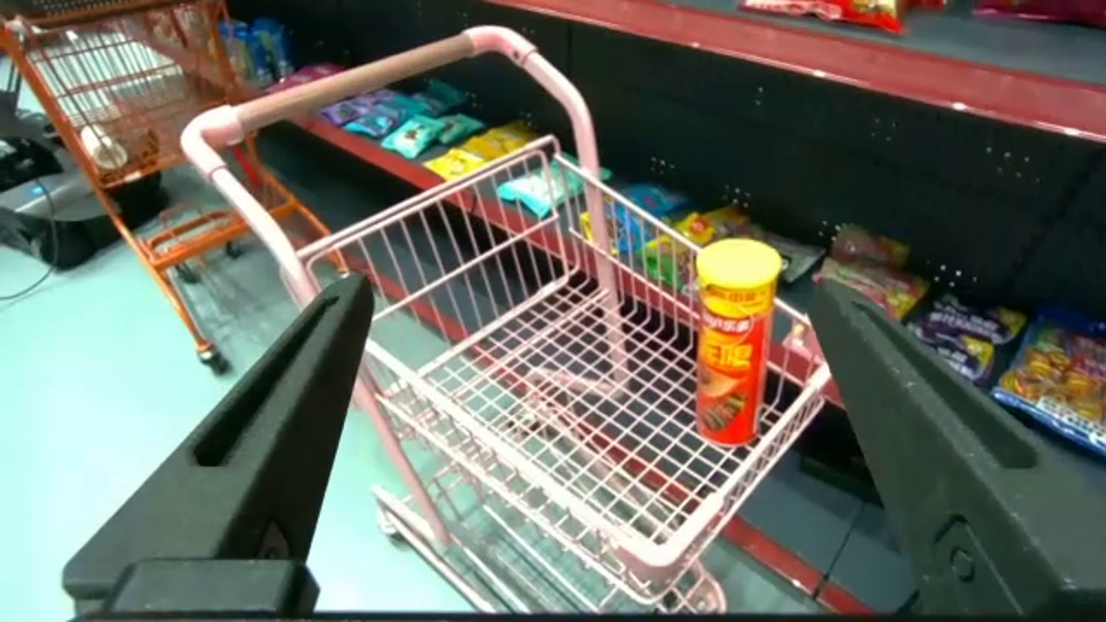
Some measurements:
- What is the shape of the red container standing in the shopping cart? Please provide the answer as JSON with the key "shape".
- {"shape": "cylinder"}
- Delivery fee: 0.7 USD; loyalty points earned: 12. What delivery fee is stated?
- 0.7 USD
- Can the hand, opened 6.5 inches, get around the yellow lid at (740, 263)? Reply YES or NO.
- YES
- distance from camera to the yellow lid at (740, 263)? In inches, please. Use a full sentence.
- Seen from the camera, the yellow lid at (740, 263) lies at a depth of 18.5 inches.
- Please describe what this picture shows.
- The picture shows a gripper's two dark jaws in front of a pink wire shopping cart holding a single canister, with shelves of colorful packaged goods and an orange cart behind it.
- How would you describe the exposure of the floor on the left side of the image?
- The floor on the left is very bright and appears overexposed.
